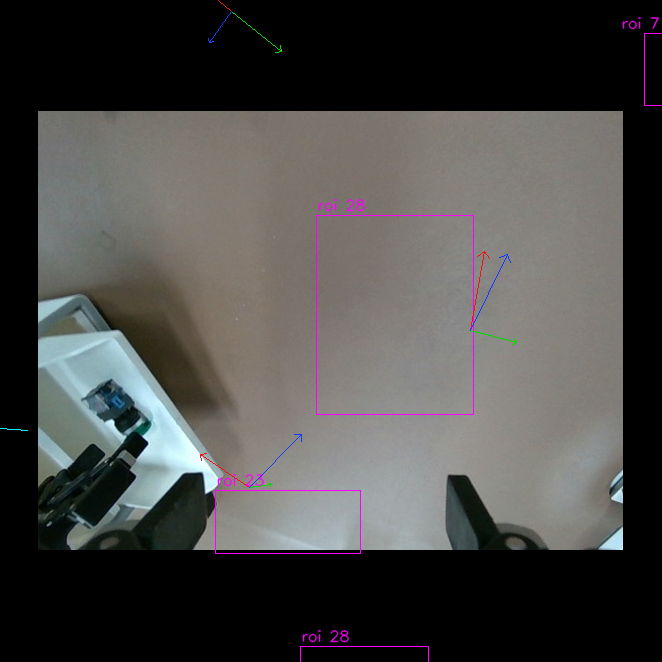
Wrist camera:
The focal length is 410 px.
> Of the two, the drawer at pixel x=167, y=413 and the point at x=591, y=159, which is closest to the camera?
The point at x=591, y=159
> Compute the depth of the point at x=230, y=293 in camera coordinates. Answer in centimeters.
About 48.2 centimetres
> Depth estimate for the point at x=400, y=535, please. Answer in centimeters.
About 66.3 centimetres
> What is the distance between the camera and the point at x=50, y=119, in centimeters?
About 42.9 centimetres
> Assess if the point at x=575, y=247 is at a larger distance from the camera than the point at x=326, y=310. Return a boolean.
False
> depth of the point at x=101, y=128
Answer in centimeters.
About 41.5 centimetres
